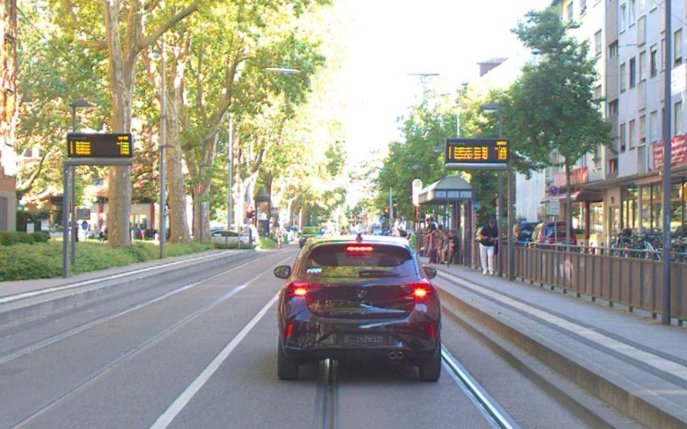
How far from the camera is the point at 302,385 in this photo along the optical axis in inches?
485

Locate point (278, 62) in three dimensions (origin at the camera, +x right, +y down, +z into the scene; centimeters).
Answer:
(-348, -776, 6661)

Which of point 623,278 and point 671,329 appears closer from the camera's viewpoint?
point 671,329

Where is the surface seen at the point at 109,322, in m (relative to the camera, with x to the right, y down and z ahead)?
(-3.82, 1.68, 20.29)

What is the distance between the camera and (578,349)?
40.8 feet

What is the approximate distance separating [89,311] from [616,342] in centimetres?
1188

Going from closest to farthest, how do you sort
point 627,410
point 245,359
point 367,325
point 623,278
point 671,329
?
1. point 627,410
2. point 367,325
3. point 245,359
4. point 671,329
5. point 623,278

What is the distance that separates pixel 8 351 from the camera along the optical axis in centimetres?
1568

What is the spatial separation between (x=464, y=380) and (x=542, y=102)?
41.2m

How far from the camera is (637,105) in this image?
5716 cm

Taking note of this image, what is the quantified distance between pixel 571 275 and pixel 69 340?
11.3 meters

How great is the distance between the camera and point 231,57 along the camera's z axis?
223ft

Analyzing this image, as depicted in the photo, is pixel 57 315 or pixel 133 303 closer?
pixel 57 315

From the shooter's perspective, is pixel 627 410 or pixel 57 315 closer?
pixel 627 410

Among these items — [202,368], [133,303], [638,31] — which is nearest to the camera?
[202,368]

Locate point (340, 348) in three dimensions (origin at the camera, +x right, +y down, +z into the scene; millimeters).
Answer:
(-24, 1235, 12071)

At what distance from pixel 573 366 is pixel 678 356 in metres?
1.05

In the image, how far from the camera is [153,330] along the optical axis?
1874cm

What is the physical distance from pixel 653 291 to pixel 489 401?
778cm

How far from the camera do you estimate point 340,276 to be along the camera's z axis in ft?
40.1

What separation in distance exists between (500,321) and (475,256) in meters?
24.5

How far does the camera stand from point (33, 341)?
17074mm

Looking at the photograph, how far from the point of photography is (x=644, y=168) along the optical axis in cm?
5574
